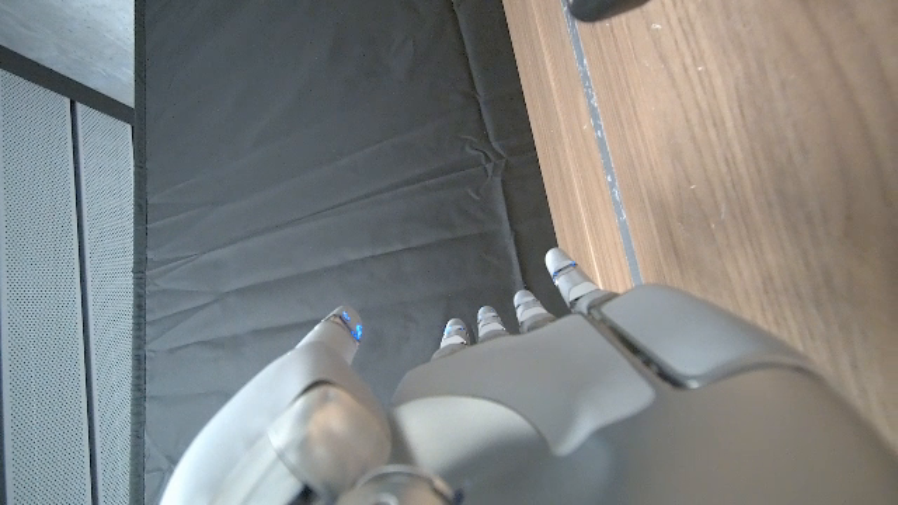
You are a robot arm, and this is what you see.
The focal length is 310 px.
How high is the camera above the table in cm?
11.2
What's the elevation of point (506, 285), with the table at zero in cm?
9.6
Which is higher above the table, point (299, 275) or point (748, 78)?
point (299, 275)
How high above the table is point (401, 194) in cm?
24.5
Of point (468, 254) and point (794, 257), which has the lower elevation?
point (794, 257)
